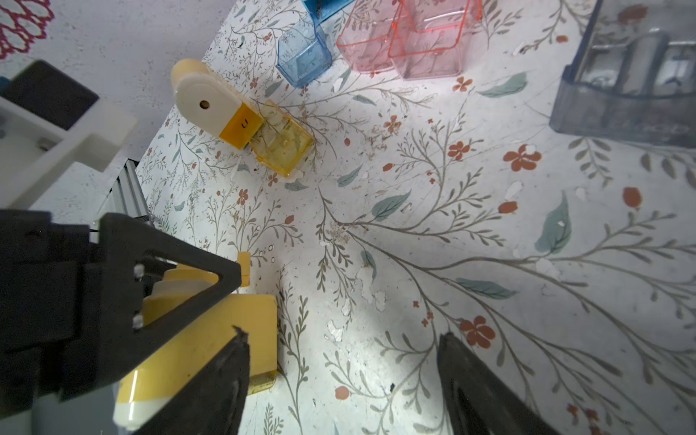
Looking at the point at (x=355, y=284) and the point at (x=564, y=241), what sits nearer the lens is the point at (x=564, y=241).
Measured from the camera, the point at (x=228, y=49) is 41.5 cm away.
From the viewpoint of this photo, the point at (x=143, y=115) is 50.9 cm away.
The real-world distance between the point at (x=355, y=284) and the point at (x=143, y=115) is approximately 59.4 cm.
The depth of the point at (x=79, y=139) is 12.7 cm.
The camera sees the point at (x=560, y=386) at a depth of 11.0 cm.
